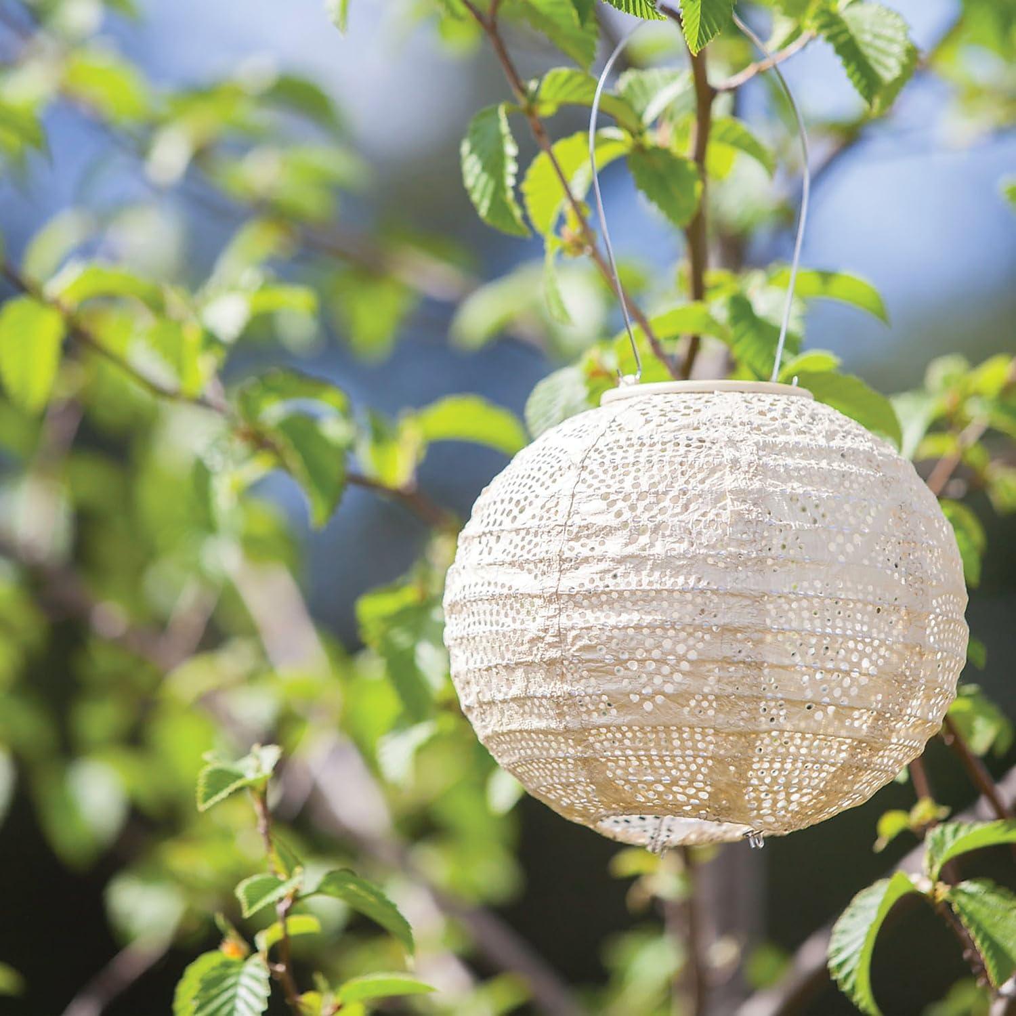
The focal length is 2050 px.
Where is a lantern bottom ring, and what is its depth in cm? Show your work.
Pixel: (670, 831)
Opposite edges: (597, 827), (757, 833)
Apparent size = sqrt((757 - 597)**2 + (833 - 827)**2) = 160 px
Actual size ~ 9.6 cm
Depth = focal length * actual size / apparent size = 2050 * 9.6 / 160 = 123.0 cm
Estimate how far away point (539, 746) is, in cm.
107.4
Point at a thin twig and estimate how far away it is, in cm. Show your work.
Pixel: (699, 211)
Opposite edges: (690, 376), (702, 53)
Apparent size = sqrt((702 - 690)**2 + (376 - 53)**2) = 323 px
Actual size ~ 20.9 cm
Depth = focal length * actual size / apparent size = 2050 * 20.9 / 323 = 132.6 cm
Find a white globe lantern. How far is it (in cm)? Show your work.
Pixel: (705, 613)
Opposite edges: (449, 633), (965, 593)
Apparent size = sqrt((965 - 449)**2 + (633 - 593)**2) = 518 px
Actual size ~ 26.3 cm
Depth = focal length * actual size / apparent size = 2050 * 26.3 / 518 = 104.1 cm
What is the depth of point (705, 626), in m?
1.01
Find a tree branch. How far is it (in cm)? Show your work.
Pixel: (764, 64)
Opposite edges: (716, 91), (814, 36)
Apparent size = sqrt((814 - 716)**2 + (91 - 36)**2) = 112 px
Actual size ~ 6.8 cm
Depth = focal length * actual size / apparent size = 2050 * 6.8 / 112 = 124.5 cm
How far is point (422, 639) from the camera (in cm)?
145.2
